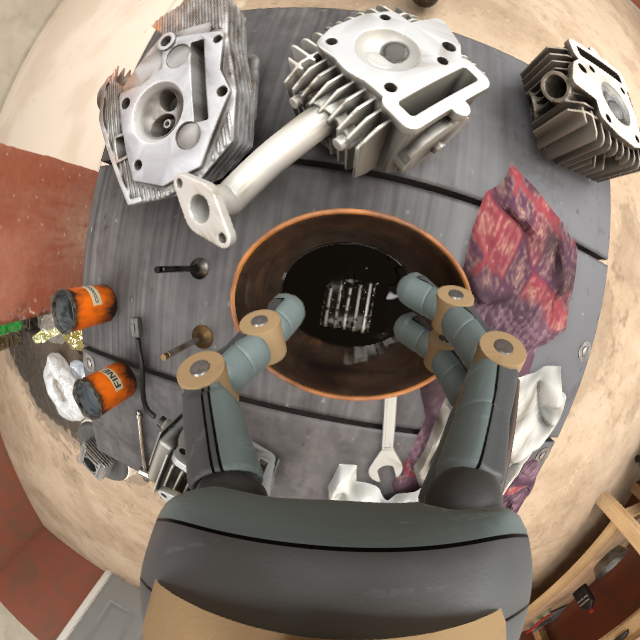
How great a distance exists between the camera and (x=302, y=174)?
0.714ft

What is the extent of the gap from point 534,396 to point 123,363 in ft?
1.436

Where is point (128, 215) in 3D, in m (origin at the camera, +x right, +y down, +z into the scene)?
(-0.197, -0.108, 0.234)

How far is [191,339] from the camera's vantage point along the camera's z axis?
0.228 meters

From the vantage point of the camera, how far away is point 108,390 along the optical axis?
0.718ft

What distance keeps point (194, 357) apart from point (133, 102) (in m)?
0.217

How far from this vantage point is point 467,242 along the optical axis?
8.54 inches

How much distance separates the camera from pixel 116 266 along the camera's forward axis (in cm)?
24.4

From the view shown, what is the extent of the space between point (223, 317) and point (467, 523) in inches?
9.49

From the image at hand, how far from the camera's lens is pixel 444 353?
96 mm

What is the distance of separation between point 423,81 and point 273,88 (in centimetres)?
15.5

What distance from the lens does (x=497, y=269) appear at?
214 mm

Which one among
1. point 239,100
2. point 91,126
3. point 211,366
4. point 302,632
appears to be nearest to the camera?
point 302,632

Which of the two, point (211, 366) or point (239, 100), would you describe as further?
point (239, 100)

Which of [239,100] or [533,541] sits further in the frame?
[533,541]

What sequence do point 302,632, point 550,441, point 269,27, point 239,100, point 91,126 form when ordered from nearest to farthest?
point 302,632
point 239,100
point 269,27
point 550,441
point 91,126

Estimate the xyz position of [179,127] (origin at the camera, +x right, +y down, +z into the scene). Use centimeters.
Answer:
(-10.0, -13.7, 15.3)

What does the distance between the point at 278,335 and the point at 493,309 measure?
8.20 inches

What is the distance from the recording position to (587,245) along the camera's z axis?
203mm

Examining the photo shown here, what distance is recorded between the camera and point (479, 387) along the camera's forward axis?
5.8 centimetres

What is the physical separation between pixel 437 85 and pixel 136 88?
0.719ft

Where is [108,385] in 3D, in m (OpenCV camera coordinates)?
(-0.208, 0.064, 0.221)

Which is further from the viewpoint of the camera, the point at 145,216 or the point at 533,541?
the point at 533,541
